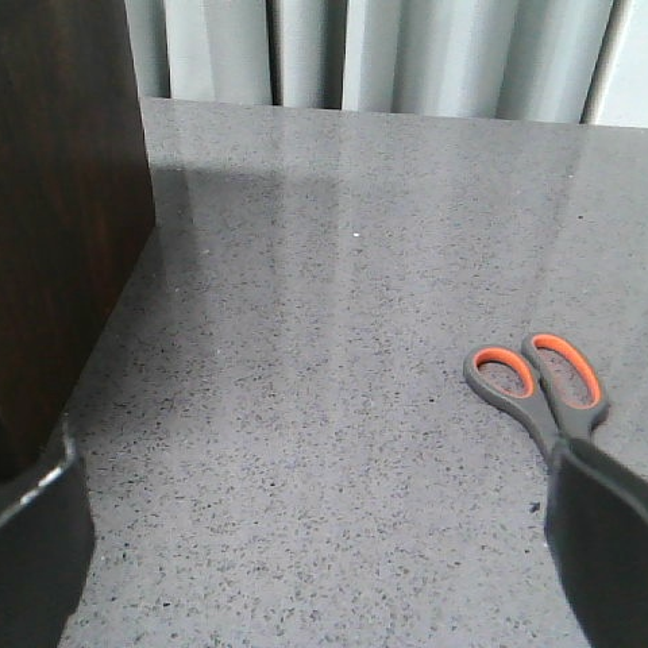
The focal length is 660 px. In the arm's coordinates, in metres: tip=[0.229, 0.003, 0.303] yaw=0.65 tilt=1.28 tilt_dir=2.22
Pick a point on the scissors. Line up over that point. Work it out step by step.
Scissors: at (543, 408)
Spot straight below the gripper: below the image
Offset right in the image ≈ 0.125 m
Offset up in the image ≈ 0.185 m
Image right, in the arm's axes = (cos(yaw), sin(yaw)) = (cos(0.65), sin(0.65)) = (0.796, 0.605)
Image up, in the arm's axes = (-sin(yaw), cos(yaw)) = (-0.605, 0.796)
Move = offset right · image right + offset up · image up = 0.125 · (0.796, 0.605) + 0.185 · (-0.605, 0.796) = (-0.012, 0.223) m
Target = tip + move = (0.229, 0.003) + (-0.012, 0.223) = (0.217, 0.226) m
Length of the move = √((-0.012)² + 0.223²) = 0.223 m
Lined up before moving (within 0.02 m)? 0.223 ≥ 0.02, so no
